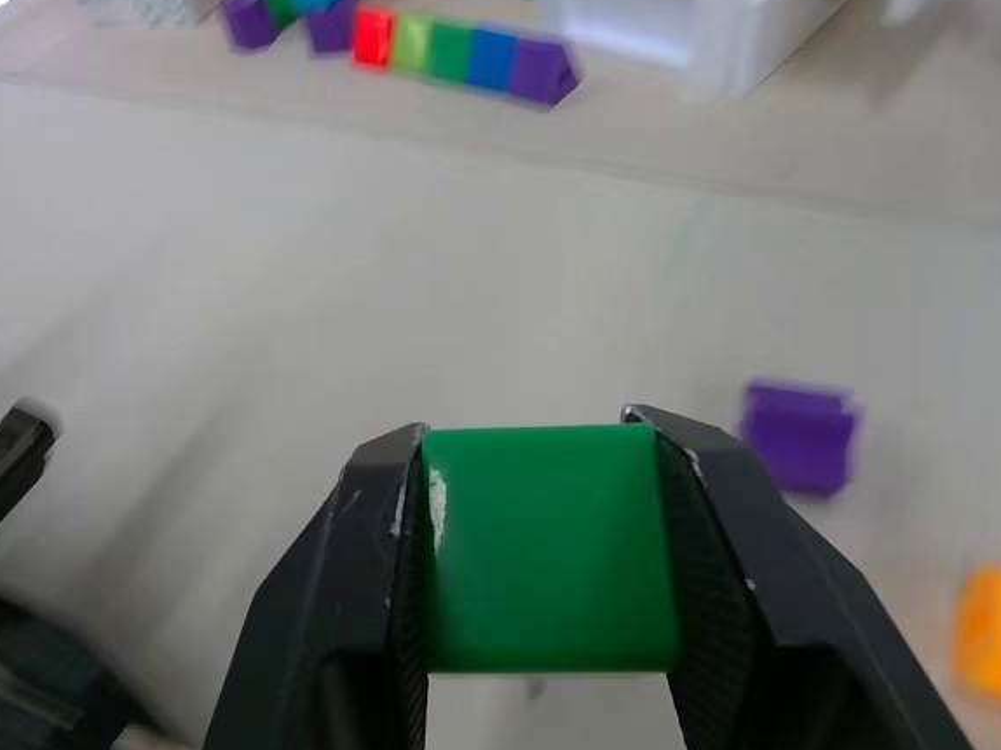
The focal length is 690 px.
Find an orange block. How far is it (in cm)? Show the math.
Pixel: (991, 630)
Endpoints: (986, 565), (986, 700)
Apparent size = 700 - 565 = 135 px
Real size: about 3.1 cm
Distance from the camera = focal length * real size / apparent size = 690 * 3.1 / 135 = 15.8 cm
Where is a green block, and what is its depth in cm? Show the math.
Pixel: (548, 545)
Endpoints: (549, 428), (555, 672)
Apparent size = sqrt((555 - 549)^2 + (672 - 428)^2) = 244 px
Real size: about 2.8 cm
Distance from the camera = focal length * real size / apparent size = 690 * 2.8 / 244 = 7.9 cm
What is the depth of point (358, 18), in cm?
43.0
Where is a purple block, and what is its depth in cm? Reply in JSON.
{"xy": [797, 436], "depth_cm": 19.7}
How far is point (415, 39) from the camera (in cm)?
41.2
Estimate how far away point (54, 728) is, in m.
0.160
